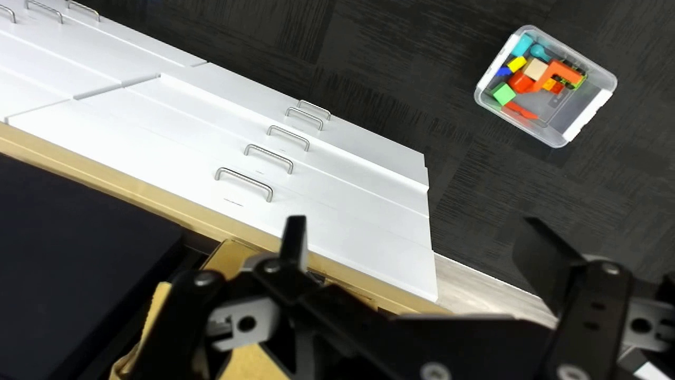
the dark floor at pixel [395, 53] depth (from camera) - 131.4cm
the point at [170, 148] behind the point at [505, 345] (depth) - 66.2cm
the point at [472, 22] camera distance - 123.6cm
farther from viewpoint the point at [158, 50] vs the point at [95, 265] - the point at [158, 50]
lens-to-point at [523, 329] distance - 9.3cm
